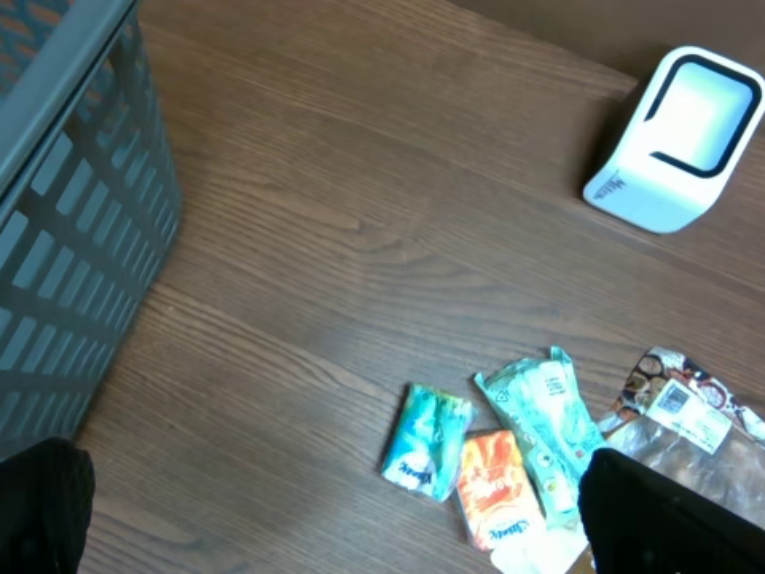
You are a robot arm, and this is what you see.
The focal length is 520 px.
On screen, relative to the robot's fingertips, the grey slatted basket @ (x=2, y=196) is higher.
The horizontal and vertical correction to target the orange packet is 126 millimeters right and 241 millimeters down.
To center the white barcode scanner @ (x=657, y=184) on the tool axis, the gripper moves 261 millimeters right and 33 millimeters down.
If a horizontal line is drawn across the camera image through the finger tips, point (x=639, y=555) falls below it.
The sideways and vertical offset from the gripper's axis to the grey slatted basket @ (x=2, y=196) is 103 millimeters left and 27 millimeters up.
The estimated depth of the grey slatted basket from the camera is 162 millimeters.
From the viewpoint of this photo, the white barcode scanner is 411 millimeters away.
